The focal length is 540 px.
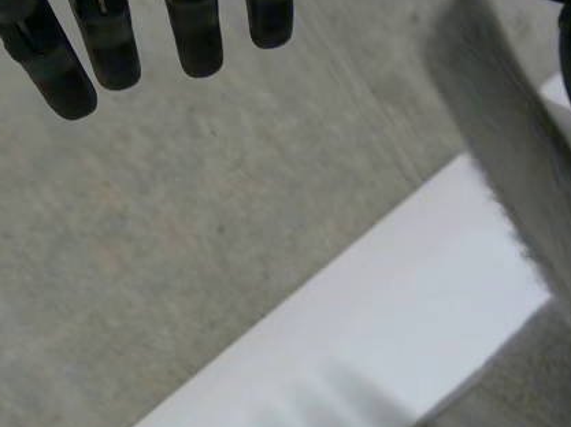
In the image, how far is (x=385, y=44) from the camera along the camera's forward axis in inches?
23.14

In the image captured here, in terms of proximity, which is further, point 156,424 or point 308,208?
point 308,208

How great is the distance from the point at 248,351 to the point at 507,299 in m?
0.265

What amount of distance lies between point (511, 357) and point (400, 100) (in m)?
0.386

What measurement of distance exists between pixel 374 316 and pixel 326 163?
21.9cm

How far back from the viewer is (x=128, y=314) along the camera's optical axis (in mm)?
522

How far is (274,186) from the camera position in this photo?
55.9 cm

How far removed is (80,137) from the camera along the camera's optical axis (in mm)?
507

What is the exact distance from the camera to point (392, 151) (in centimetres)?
59.4

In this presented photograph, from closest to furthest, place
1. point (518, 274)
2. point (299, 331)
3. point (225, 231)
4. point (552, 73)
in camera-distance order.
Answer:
point (518, 274) → point (299, 331) → point (225, 231) → point (552, 73)

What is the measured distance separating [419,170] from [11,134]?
414mm

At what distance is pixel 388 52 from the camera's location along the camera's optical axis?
0.589 metres

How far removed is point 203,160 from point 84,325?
0.648ft

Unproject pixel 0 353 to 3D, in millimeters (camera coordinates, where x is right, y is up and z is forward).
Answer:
(-267, -132, 493)

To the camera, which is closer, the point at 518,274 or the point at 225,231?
the point at 518,274

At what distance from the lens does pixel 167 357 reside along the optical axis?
534 millimetres

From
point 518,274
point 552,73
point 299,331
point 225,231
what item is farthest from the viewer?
point 552,73

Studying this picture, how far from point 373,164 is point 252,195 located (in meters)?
0.137

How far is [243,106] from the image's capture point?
0.548 meters

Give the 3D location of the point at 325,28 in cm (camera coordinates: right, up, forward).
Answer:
(4.1, 19.1, 56.9)

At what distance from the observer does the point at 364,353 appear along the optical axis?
358mm

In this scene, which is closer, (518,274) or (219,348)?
(518,274)

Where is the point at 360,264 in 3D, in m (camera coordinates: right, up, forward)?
(0.072, -0.049, 0.510)
